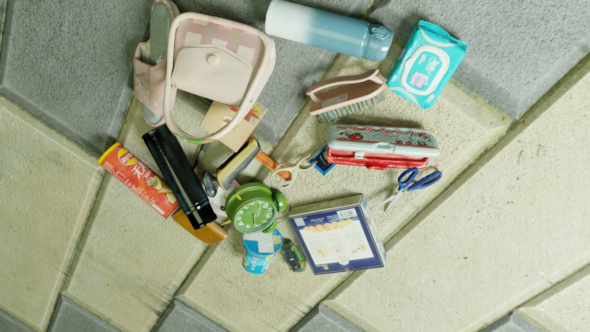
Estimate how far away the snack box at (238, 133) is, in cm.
86.3
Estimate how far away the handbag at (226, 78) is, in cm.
77.5
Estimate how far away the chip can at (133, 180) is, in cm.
104.0
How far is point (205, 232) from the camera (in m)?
1.061
